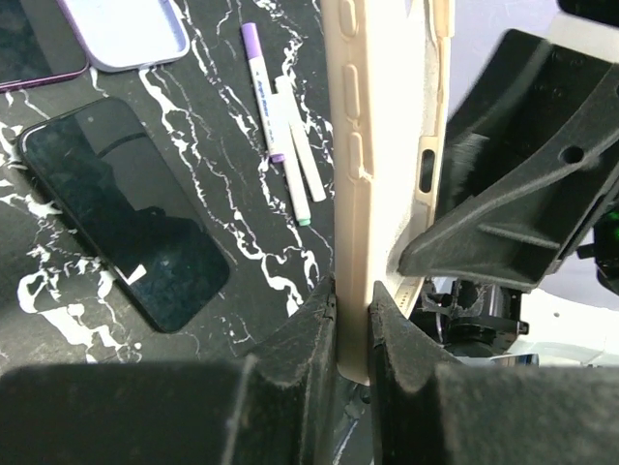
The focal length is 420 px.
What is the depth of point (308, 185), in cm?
41.1
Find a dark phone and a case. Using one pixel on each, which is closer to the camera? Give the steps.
Dark phone: at (91, 155), depth ≈ 24.9 cm
Case: at (132, 33), depth ≈ 27.8 cm
Depths: 24.9 < 27.8
Answer: dark phone
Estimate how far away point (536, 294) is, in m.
0.439
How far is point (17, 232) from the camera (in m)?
0.217
